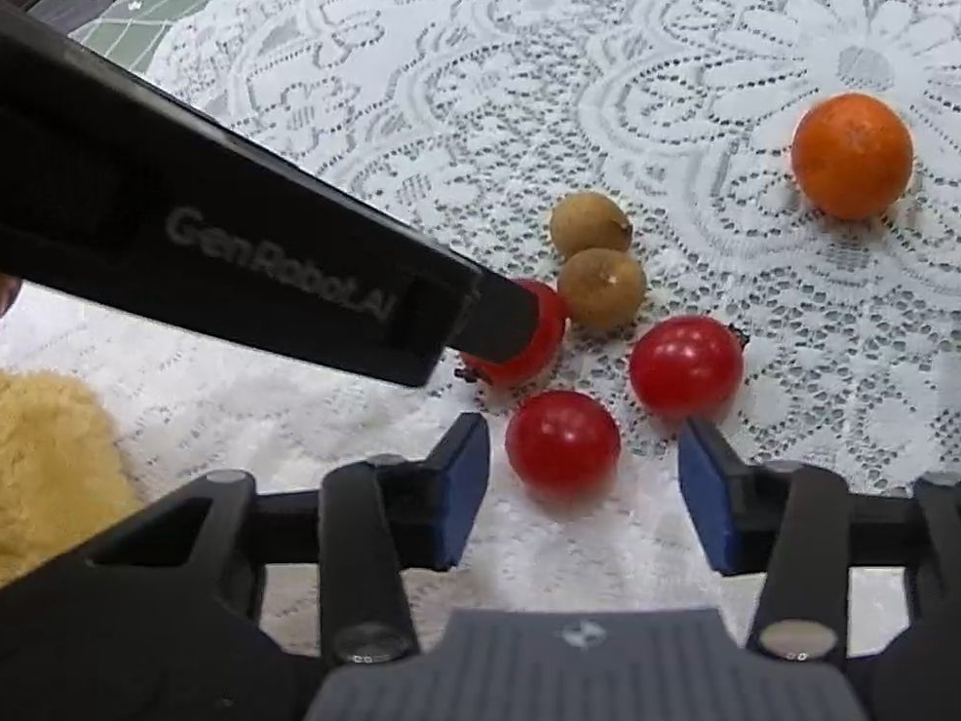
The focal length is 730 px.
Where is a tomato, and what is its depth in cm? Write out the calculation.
Location: (561, 445)
Opposite edges: (509, 418), (613, 476)
Apparent size = √((613 − 509)² + (476 − 418)²) = 119 px
Actual size ≈ 3.2 cm
Depth = focal length × actual size / apparent size = 730 × 3.2 / 119 = 19.6 cm
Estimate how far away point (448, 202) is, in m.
0.286
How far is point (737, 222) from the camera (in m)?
0.259
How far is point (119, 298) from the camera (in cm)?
5.9
